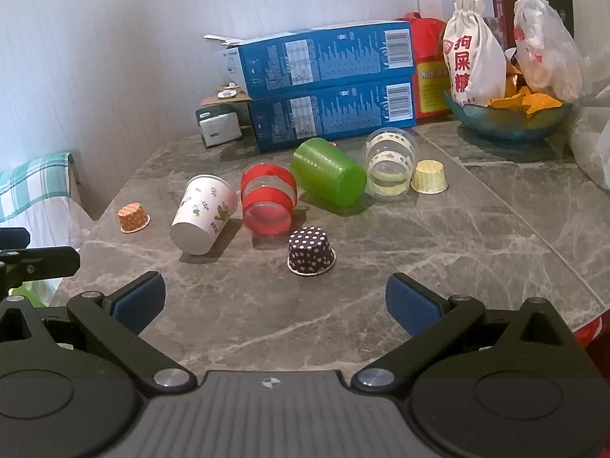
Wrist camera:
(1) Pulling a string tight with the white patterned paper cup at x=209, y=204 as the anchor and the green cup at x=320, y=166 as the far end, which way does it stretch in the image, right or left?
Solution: right
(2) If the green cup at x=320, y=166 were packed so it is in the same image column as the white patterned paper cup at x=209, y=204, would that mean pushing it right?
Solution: no
